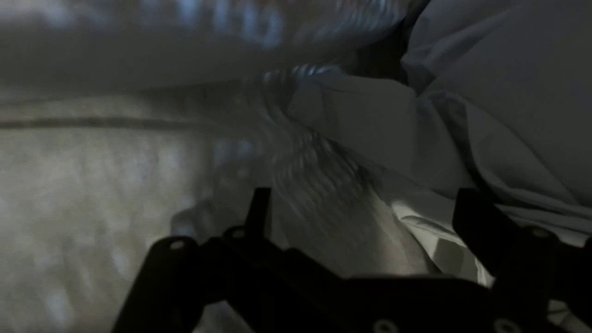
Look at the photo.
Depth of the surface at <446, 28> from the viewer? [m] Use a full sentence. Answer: The image puts the surface at <446, 28> at a depth of 0.288 m.
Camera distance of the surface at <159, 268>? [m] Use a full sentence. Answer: The surface at <159, 268> has a depth from the camera of 0.098 m.
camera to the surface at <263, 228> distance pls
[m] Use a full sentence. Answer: The range from the camera to the surface at <263, 228> is 0.126 m.
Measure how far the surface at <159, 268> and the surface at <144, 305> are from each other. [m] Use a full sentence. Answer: distance from the surface at <159, 268> to the surface at <144, 305> is roughly 0.015 m
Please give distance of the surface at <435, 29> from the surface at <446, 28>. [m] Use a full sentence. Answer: A straight line from the surface at <435, 29> to the surface at <446, 28> would be 0.008 m long.
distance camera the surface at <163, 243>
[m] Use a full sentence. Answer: From where the picture was taken, the surface at <163, 243> is about 0.108 m away.
